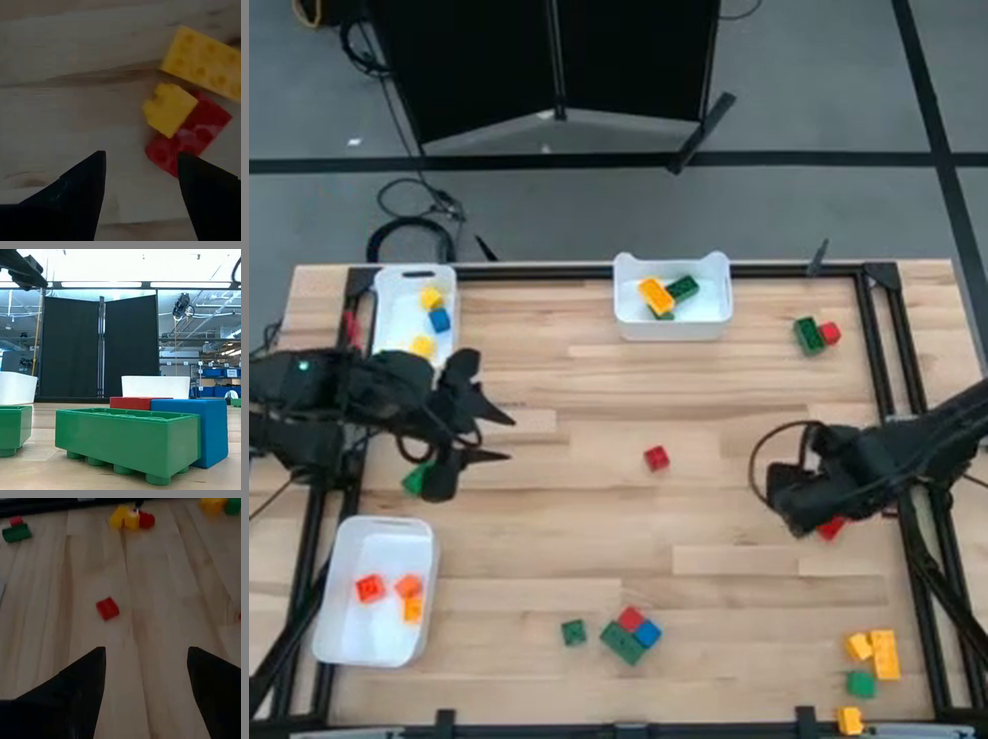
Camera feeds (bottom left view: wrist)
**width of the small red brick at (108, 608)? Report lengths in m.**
0.034 m

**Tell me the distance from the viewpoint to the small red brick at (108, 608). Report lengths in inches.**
15.1 in

